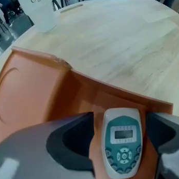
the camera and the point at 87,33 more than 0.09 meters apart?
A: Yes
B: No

A

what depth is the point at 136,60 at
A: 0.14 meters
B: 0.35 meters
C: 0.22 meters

A

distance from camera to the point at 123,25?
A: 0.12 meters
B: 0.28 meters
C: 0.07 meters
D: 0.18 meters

D

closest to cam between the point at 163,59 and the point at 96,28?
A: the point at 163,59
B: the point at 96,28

A

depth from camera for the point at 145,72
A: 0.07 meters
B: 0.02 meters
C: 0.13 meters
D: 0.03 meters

C

